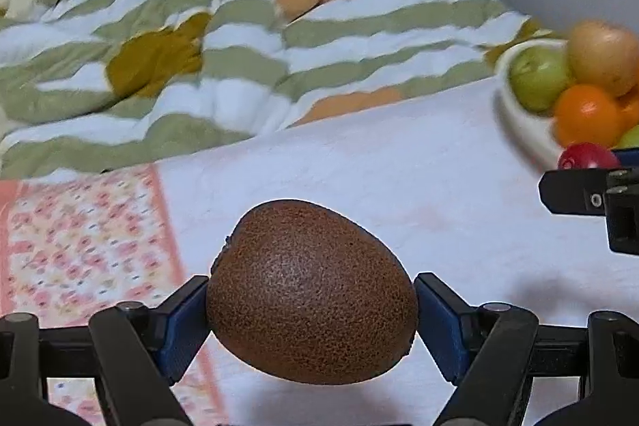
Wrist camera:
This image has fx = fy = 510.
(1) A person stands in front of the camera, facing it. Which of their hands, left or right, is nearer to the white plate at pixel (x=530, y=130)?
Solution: left
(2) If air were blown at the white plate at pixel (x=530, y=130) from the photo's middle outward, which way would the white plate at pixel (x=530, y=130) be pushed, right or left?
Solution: right
